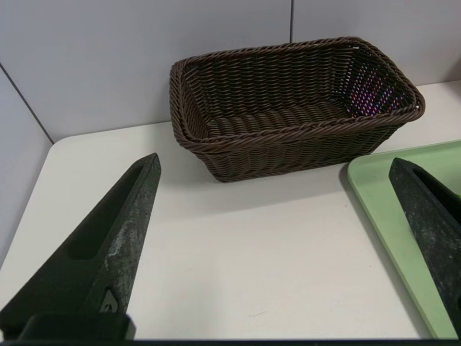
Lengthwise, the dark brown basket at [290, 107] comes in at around 30cm.
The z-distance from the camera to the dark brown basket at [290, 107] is 51cm.
